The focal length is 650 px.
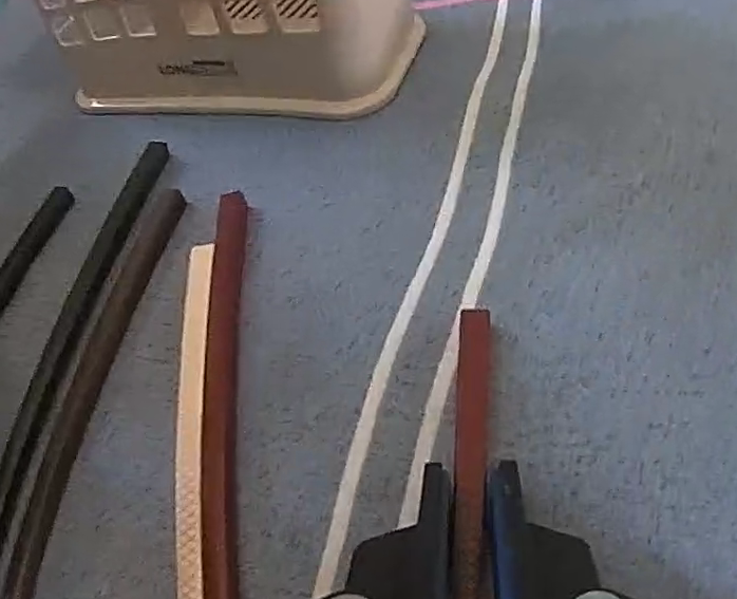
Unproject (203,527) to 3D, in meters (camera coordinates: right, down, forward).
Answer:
(-0.036, 0.047, 0.129)

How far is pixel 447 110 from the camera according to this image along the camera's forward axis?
0.643 feet

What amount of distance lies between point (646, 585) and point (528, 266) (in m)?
0.080

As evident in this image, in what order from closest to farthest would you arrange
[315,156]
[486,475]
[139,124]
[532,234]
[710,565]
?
[710,565], [486,475], [532,234], [315,156], [139,124]

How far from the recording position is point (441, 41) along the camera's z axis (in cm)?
21.9

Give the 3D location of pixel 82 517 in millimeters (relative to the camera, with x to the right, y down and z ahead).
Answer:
(-69, 50, 137)

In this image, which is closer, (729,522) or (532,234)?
(729,522)

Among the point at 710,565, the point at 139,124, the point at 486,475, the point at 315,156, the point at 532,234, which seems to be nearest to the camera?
the point at 710,565

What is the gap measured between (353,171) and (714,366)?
0.370ft

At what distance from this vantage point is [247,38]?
0.628ft

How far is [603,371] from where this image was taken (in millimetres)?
134

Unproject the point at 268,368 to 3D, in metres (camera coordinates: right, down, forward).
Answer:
(-0.024, 0.016, 0.153)

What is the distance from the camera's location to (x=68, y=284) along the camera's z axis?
18.3cm

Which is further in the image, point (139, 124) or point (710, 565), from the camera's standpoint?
point (139, 124)

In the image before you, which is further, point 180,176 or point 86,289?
point 180,176

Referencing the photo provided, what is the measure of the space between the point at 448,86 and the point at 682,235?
93mm

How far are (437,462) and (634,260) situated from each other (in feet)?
0.223

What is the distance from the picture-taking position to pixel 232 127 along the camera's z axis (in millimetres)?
213

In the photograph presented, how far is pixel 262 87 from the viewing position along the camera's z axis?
8.15 inches

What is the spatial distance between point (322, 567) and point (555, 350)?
0.227ft

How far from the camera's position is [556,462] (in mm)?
126

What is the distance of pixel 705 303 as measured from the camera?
5.37 inches
